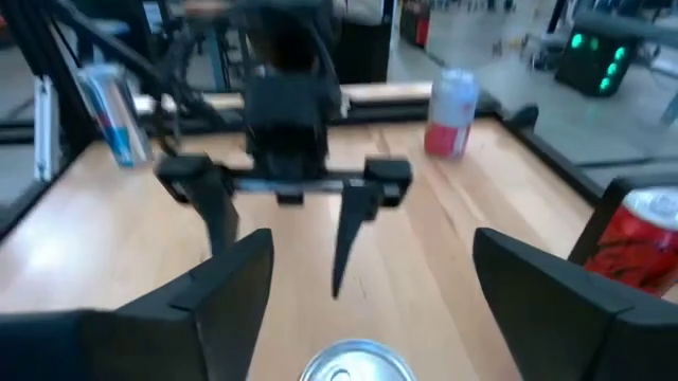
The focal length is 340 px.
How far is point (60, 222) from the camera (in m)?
0.404
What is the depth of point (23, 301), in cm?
31.8
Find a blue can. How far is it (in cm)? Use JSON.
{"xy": [107, 93], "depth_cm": 45.0}
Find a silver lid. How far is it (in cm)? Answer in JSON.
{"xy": [650, 202], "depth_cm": 24.6}
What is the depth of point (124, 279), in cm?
33.7
